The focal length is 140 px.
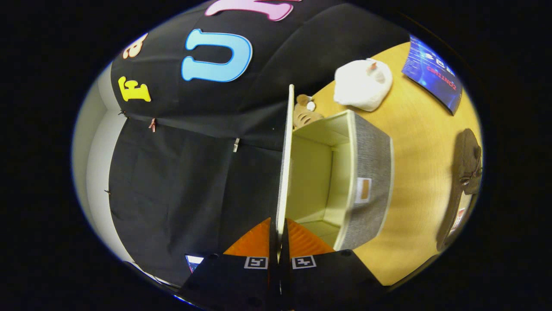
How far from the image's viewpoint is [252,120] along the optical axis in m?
0.847

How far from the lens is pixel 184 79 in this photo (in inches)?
18.35

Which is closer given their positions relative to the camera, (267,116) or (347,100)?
(347,100)

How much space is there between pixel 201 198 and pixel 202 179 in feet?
0.495

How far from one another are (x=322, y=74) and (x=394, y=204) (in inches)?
22.77

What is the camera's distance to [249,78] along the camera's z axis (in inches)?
20.34

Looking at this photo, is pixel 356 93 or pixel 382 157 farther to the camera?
pixel 356 93

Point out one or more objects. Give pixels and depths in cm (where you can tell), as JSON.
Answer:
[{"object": "lid", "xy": [285, 160]}, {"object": "grey storage box", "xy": [371, 172], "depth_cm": 18.2}, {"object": "dark shoe", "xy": [468, 166]}, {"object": "table", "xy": [414, 142]}]

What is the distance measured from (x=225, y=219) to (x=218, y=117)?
792mm

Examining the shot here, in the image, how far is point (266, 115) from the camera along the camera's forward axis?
804 millimetres

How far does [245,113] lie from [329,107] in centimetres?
50.9

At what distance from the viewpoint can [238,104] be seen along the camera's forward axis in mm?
706

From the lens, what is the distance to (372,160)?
0.609ft

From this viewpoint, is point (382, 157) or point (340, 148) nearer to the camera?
point (382, 157)

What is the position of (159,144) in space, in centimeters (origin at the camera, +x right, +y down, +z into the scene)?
(-88.9, -13.9, 76.2)

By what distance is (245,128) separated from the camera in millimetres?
921

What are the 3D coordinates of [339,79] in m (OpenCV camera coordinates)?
(0.146, -0.228, 0.266)

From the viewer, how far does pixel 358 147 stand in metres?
0.172
